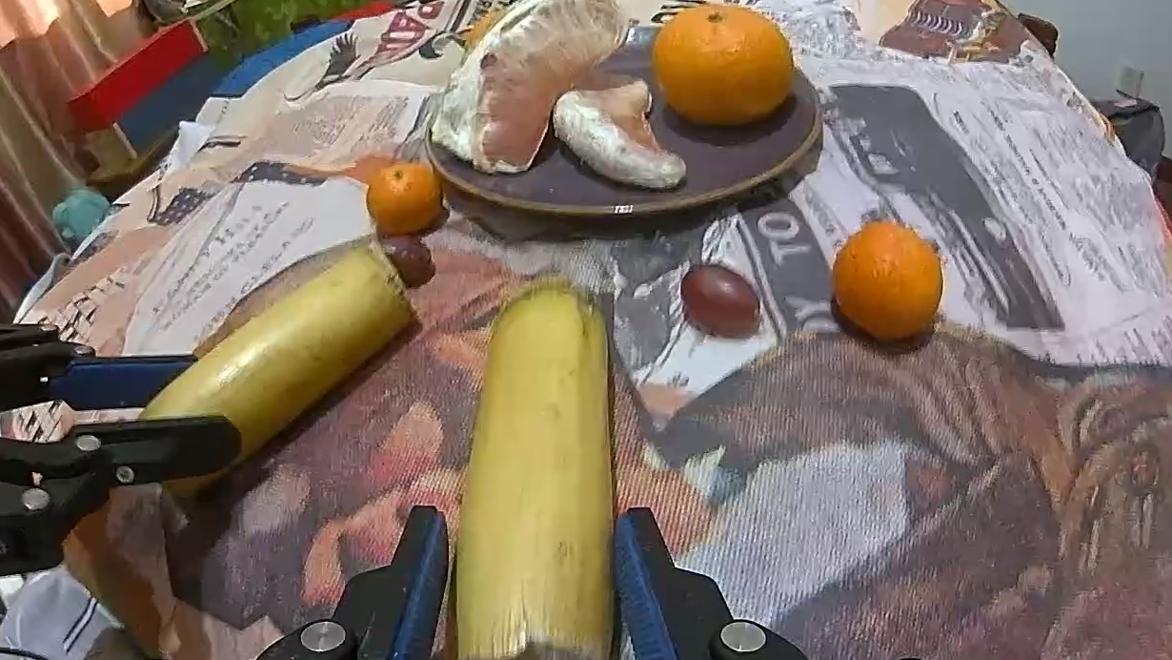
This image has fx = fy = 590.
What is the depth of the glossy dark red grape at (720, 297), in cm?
18.3
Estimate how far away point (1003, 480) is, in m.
0.13
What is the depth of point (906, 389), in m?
0.15
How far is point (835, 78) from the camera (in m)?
0.26
